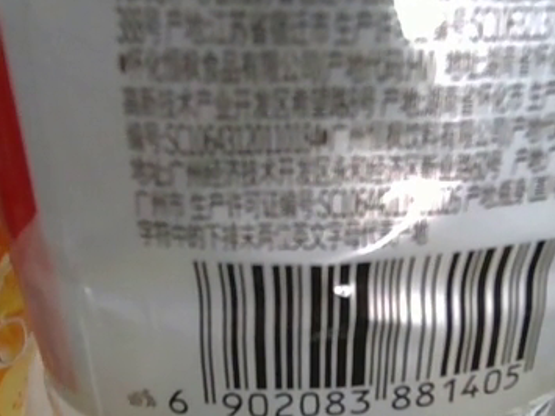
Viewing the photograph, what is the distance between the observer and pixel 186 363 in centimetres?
4.8

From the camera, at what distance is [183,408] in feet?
0.165

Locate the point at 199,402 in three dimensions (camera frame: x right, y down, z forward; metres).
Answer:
(-0.006, 0.016, 0.050)

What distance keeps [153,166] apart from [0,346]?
0.186m

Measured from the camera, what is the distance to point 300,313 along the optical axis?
4.6cm

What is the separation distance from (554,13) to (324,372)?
0.031 m

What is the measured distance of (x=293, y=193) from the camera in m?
0.042

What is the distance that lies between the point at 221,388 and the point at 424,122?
0.085 ft

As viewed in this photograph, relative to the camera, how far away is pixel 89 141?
1.68 inches

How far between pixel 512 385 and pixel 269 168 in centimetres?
3.2

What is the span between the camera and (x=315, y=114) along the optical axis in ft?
0.131

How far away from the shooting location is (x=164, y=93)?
1.57 inches

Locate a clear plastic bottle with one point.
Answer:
(316, 169)

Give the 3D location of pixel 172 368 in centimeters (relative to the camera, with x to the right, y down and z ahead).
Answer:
(-0.8, 1.3, 4.9)

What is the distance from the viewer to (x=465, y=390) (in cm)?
5.3
